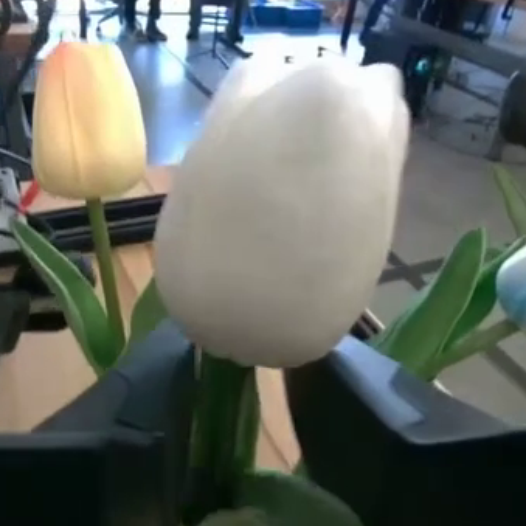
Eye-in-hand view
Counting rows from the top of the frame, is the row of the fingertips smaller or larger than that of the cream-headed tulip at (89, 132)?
The row number is larger for the fingertips.

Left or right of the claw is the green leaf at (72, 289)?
My answer: left.

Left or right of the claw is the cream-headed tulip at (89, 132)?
My answer: left.

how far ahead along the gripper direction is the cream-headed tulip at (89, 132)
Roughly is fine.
5 centimetres along the approach axis.

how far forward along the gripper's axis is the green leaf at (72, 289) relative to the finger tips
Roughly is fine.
About 7 centimetres.

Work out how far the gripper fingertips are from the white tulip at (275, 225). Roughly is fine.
I'd put it at 5 centimetres.

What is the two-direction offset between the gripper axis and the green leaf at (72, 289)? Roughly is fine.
Move the gripper 6 centimetres left and 2 centimetres down.

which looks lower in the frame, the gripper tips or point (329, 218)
In the frame, the gripper tips appear lower than point (329, 218).

